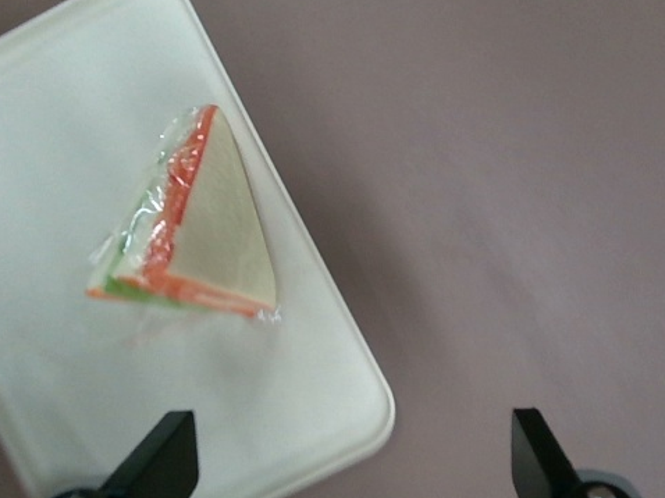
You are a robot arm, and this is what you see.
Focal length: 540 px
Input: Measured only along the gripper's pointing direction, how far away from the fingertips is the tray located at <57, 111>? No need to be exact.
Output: Roughly 24 cm ahead of the tips.
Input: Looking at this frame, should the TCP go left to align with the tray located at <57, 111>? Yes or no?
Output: yes
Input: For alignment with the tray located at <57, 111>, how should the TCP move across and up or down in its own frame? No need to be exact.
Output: Move 23 cm to the left and 11 cm up.
